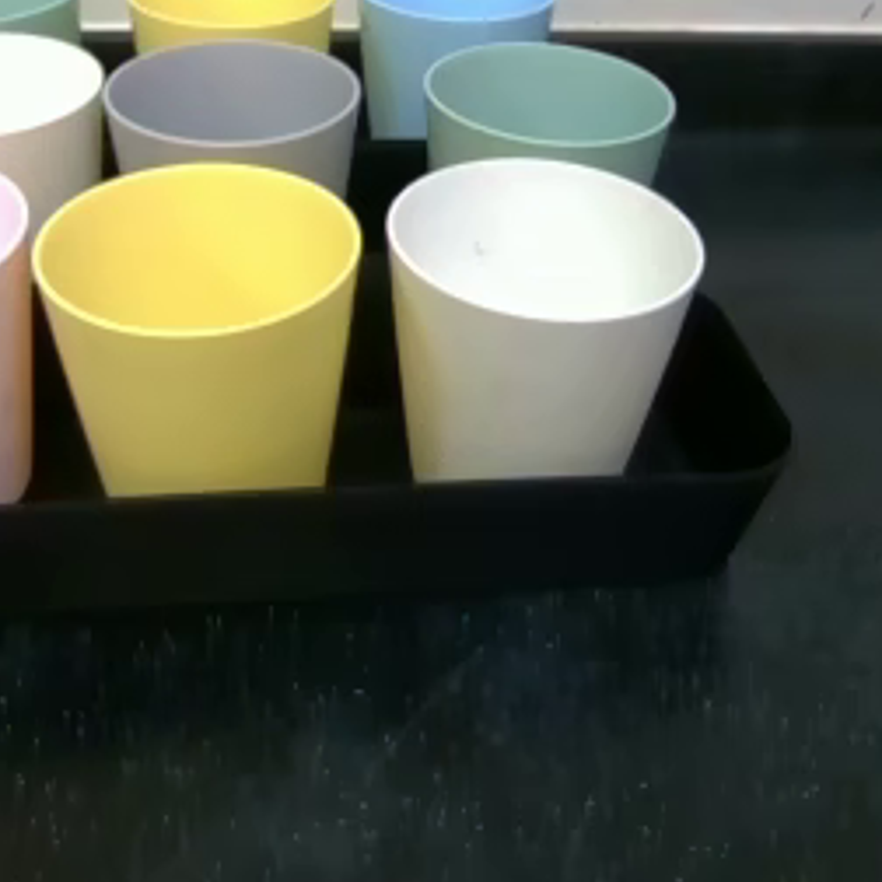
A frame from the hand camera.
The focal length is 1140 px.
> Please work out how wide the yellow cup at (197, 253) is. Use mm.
63 mm
